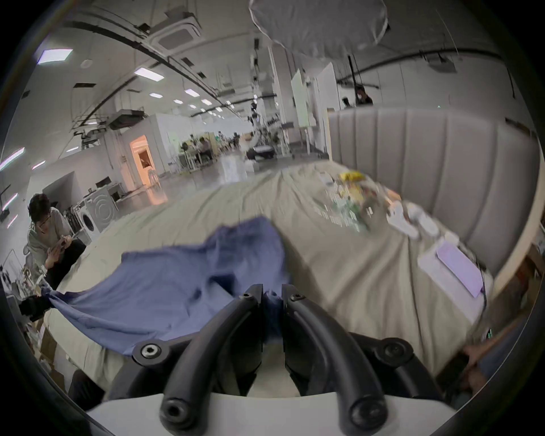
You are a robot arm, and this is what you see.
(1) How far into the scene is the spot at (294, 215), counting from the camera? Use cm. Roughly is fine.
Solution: I'd say 52 cm.
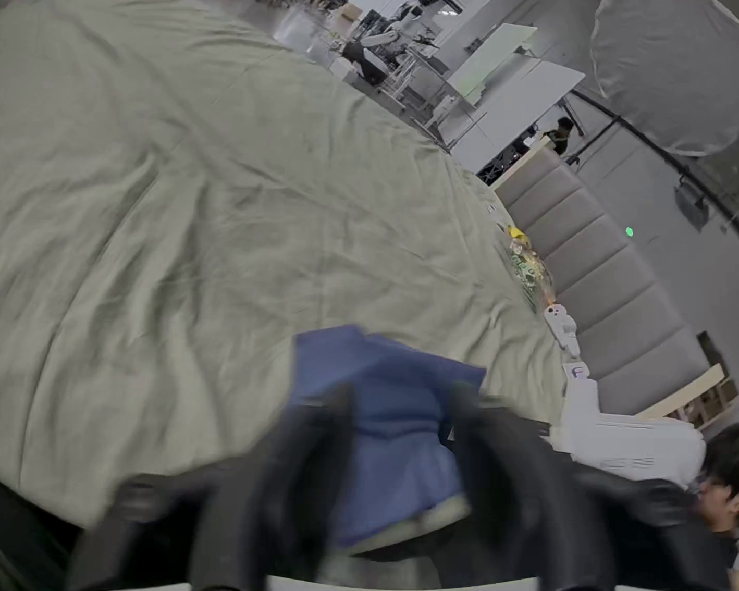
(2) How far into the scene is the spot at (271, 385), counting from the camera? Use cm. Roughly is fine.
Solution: I'd say 22 cm.
